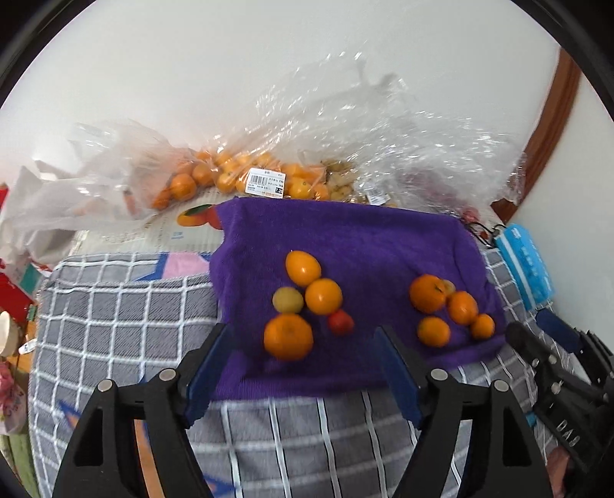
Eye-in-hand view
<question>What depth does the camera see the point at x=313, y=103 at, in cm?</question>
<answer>25.6</answer>
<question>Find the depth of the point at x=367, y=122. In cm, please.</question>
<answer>28.1</answer>
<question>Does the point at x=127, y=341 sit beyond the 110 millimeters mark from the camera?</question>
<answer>yes</answer>
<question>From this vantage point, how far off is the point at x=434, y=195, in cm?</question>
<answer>31.1</answer>
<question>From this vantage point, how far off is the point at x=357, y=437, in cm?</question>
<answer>16.6</answer>
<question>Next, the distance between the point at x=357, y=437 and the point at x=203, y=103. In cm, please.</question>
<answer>46.1</answer>
